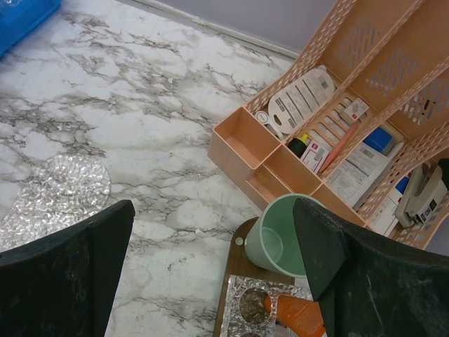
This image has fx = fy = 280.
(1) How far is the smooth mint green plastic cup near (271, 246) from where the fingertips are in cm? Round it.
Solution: Approximately 28 centimetres
